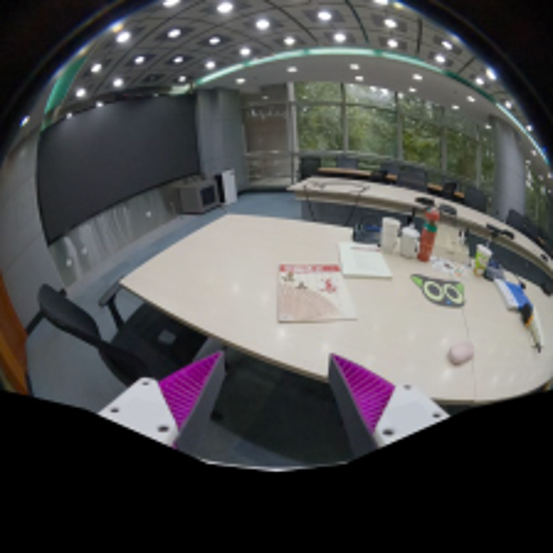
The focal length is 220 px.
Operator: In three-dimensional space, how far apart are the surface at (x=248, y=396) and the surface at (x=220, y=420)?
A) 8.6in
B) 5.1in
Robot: A)
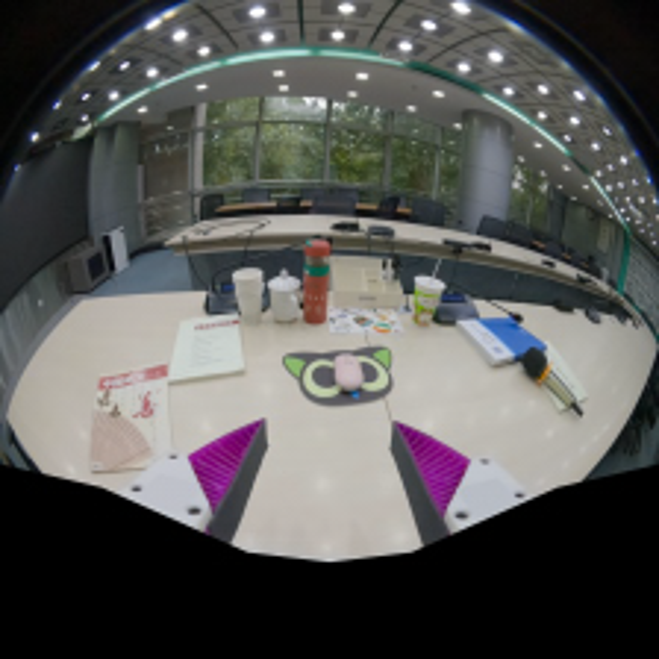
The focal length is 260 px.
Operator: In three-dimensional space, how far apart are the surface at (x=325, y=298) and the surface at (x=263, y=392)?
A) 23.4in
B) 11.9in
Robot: B)
